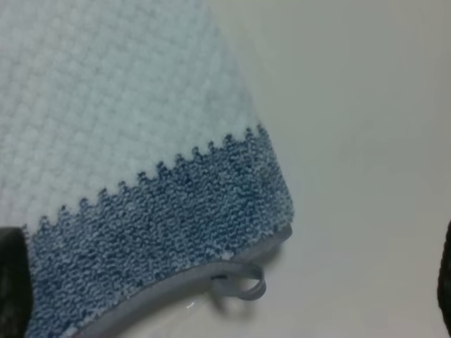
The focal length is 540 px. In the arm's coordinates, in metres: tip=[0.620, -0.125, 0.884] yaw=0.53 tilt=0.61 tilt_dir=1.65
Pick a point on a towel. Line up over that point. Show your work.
Towel: pixel (97, 126)
Spot straight below the gripper: (138, 233)
Offset right in the picture: about -0.018 m
Offset up in the picture: about 0.043 m
Picture right, in the arm's axes = (cos(yaw), sin(yaw)) = (cos(0.53), sin(0.53)) = (0.863, 0.506)
Picture up, in the arm's axes = (-sin(yaw), cos(yaw)) = (-0.506, 0.863)
Move = offset right * picture right + offset up * picture up = -0.018 * (0.863, 0.506) + 0.043 * (-0.506, 0.863) = (-0.037, 0.028) m
Target = tip + move = (0.620, -0.125) + (-0.037, 0.028) = (0.583, -0.097) m
Distance to move = sqrt((-0.037)^2 + 0.028^2) = 0.046 m
Lined up before moving (within 0.02 m)? 0.046 >= 0.02, so no
